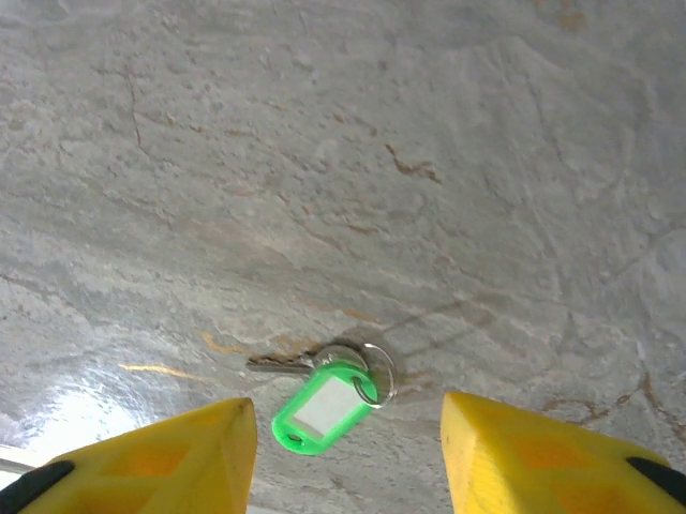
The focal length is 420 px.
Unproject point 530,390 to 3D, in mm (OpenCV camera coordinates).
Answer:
(56, 40, 126)

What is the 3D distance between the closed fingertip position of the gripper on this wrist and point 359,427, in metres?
0.057

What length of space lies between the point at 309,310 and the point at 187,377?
0.059 metres

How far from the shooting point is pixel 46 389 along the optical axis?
0.172m

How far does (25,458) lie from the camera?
19.6 centimetres

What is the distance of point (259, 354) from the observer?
141 mm

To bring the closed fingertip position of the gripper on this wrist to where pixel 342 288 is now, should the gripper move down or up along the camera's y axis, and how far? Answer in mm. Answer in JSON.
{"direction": "up", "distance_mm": 26}

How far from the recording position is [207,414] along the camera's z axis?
0.082 metres

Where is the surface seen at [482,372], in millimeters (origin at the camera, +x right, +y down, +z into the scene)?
(42, 35, 126)

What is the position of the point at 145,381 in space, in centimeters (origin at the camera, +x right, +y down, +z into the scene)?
(-7.6, 4.7, 15.8)

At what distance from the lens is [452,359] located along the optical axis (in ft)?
0.416

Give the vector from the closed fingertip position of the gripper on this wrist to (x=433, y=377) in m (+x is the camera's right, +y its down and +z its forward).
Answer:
(0.027, 0.002, 0.037)

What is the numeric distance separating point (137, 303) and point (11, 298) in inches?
2.14

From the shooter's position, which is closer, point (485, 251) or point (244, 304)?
point (485, 251)

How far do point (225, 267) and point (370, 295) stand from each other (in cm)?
4.5

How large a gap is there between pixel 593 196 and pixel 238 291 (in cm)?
10.2

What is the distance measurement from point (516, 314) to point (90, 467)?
0.103 metres

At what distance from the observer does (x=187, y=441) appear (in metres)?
0.071

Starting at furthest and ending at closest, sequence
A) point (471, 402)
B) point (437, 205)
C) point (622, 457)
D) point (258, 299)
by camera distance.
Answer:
point (258, 299), point (437, 205), point (471, 402), point (622, 457)

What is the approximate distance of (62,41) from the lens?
0.364 ft

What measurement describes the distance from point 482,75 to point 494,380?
8.6cm

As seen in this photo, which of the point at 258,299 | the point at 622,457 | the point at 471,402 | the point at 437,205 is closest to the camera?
the point at 622,457

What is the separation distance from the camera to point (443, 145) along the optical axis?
10.3cm

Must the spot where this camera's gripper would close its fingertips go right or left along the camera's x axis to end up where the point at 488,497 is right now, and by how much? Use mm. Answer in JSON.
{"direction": "right", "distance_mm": 22}

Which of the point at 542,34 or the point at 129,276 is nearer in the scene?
the point at 542,34

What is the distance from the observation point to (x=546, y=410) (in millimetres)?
128
